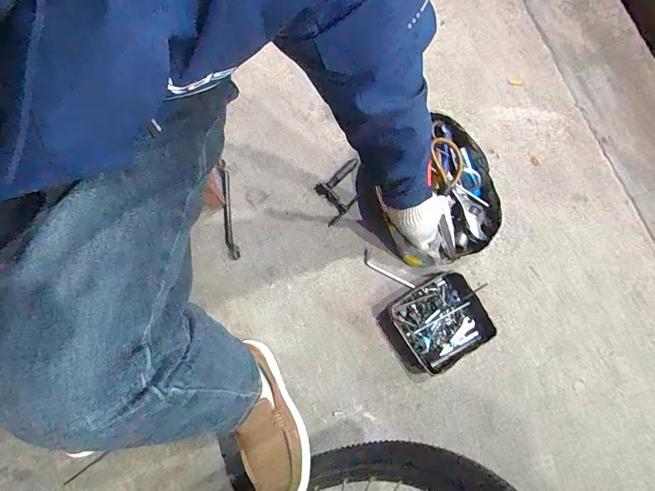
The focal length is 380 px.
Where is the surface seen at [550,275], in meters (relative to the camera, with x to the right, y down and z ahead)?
(0.452, 0.062, 0.775)

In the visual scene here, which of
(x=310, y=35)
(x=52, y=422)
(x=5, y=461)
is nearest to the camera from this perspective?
(x=52, y=422)

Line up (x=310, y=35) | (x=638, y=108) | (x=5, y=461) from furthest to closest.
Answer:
(x=638, y=108) > (x=5, y=461) > (x=310, y=35)

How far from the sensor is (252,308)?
0.765 metres

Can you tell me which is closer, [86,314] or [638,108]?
[86,314]

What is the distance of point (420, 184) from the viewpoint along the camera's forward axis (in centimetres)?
58.0

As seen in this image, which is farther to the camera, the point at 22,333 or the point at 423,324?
the point at 423,324

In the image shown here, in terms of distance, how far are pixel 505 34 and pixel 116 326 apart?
1.028m

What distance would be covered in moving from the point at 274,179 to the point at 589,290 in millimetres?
685

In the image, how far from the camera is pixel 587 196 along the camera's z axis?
81.4cm

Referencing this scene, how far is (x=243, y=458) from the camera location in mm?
618

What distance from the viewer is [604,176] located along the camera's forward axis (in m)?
0.821

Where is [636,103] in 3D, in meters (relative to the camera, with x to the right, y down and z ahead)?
(0.704, -0.324, 0.874)

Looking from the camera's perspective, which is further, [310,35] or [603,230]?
[603,230]

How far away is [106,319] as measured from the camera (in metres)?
0.258

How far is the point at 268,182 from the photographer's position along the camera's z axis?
2.699 ft

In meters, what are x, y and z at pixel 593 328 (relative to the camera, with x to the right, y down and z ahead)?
(0.521, 0.162, 0.749)

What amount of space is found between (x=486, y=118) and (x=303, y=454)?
79.2cm

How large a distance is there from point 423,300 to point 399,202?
23.7 cm

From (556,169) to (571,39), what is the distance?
1.134 ft

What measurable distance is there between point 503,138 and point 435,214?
29.7cm

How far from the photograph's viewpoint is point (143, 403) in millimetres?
271

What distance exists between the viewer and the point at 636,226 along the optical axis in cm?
79.9
